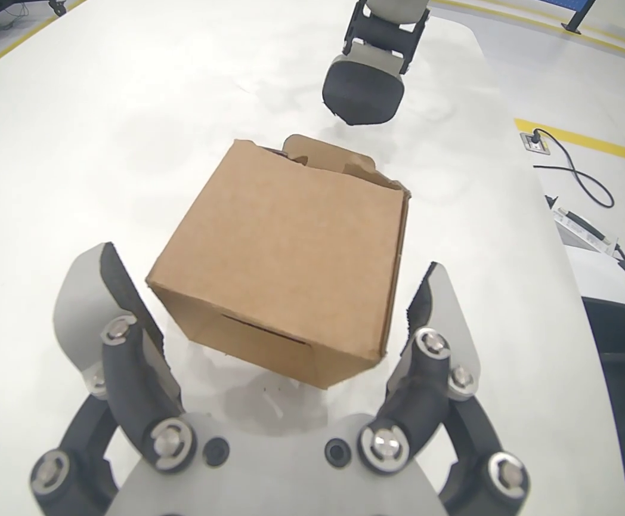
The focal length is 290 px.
is the camera less than 10 inches away from the point at (179, 352)
Yes

is the camera less than 110 inches away from the point at (517, 97)
Yes

is the camera less than 2 inches away from the point at (190, 245)
No

is the camera less than 16 inches away from the point at (15, 105)
Yes

is the camera less than 10 inches away from the point at (525, 435)
Yes

is the camera less than 20 inches away from the point at (449, 188)
Yes

How far apart are the point at (190, 245) and the point at (367, 361) in real space, point to point? Roughly is fine.
~3 inches

Has the point at (367, 361) got more than 7 inches of space between it and the camera?
No

